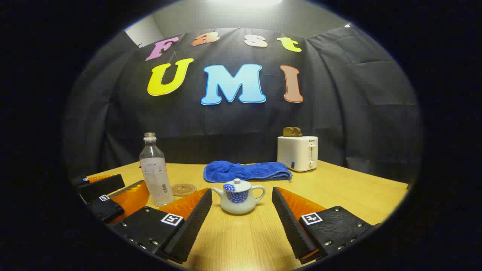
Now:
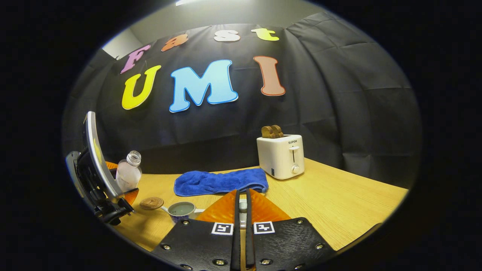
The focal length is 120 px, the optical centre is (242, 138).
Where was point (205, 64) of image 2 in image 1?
[237, 65]
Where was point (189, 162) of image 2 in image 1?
[213, 153]
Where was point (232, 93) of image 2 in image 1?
[261, 95]
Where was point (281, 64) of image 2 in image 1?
[302, 75]
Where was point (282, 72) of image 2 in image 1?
[302, 82]
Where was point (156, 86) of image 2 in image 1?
[188, 78]
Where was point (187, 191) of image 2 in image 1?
[219, 178]
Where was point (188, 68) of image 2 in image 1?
[221, 66]
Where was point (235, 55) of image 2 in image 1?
[264, 61]
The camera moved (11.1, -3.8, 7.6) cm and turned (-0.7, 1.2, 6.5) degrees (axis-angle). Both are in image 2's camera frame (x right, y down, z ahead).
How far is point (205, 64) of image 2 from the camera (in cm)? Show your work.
Match in image 1: (237, 65)
Lens distortion: too large to triangulate
Depth ≈ 57.1 cm
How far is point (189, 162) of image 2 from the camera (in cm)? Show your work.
Match in image 1: (213, 153)
Lens distortion: too large to triangulate
Depth ≈ 57.9 cm
